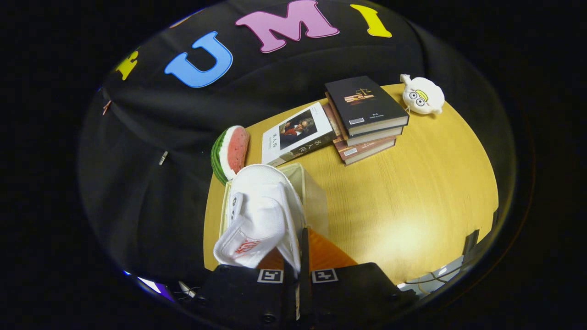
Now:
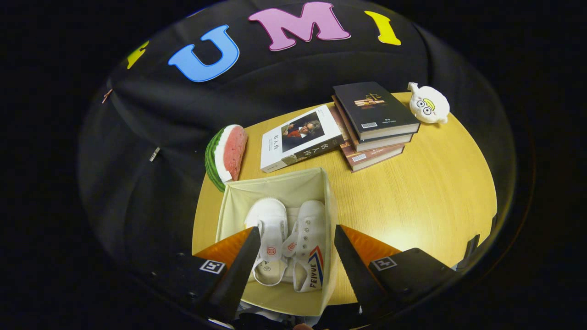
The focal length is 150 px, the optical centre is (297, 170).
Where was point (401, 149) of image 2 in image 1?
[393, 141]
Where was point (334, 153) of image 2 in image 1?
[328, 148]
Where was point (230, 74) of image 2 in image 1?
[226, 77]
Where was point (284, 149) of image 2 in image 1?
[282, 147]
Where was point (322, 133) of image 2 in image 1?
[315, 130]
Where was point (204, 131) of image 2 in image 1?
[209, 133]
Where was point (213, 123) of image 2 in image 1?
[217, 125]
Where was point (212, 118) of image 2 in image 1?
[215, 120]
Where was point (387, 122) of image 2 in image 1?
[375, 116]
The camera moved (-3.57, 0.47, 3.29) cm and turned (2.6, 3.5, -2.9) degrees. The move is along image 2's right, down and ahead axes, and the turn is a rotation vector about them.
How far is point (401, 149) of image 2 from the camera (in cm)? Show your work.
Same point in image 1: (393, 141)
Lens distortion: too large to triangulate
Depth by eye ≈ 33.9 cm
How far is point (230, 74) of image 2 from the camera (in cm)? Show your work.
Same point in image 1: (226, 77)
Lens distortion: too large to triangulate
Depth by eye ≈ 47.6 cm
